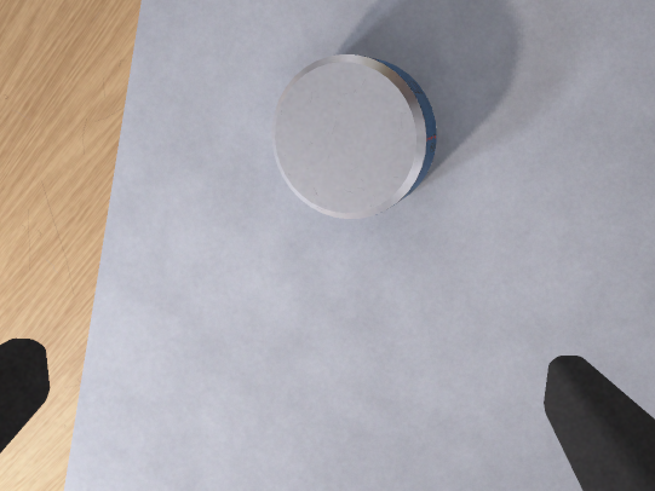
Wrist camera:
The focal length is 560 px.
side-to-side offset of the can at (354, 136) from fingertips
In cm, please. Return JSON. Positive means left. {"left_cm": -0.8}
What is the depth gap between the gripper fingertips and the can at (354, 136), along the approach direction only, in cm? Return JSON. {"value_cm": 18.5}
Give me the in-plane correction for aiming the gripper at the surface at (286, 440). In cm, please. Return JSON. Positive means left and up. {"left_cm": 3.9, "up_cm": -18.5}
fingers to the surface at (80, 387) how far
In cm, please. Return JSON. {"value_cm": 38.8}
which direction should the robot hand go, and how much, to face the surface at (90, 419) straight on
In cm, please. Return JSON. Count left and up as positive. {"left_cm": 19.5, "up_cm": -20.3}
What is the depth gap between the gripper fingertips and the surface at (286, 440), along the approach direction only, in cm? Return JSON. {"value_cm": 22.5}
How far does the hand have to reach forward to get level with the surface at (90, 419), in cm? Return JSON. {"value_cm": 27.7}
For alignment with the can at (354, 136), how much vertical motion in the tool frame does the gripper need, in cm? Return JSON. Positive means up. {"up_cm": 2.3}
